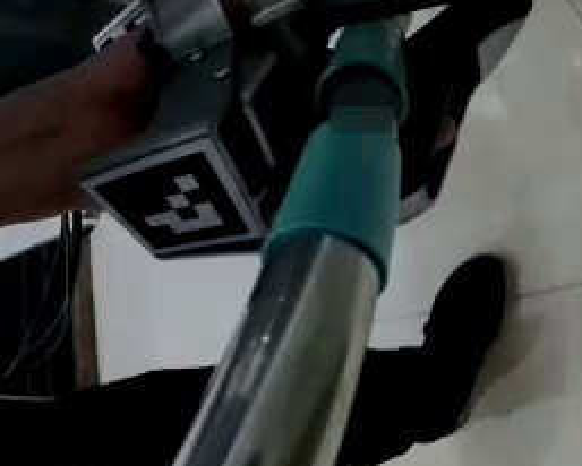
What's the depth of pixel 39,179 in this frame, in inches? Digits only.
5.0

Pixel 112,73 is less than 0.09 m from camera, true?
no

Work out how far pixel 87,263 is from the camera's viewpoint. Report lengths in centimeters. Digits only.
210.5

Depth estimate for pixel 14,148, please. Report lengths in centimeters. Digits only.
12.3

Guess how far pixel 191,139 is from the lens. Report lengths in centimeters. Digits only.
11.0

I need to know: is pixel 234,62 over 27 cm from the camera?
no

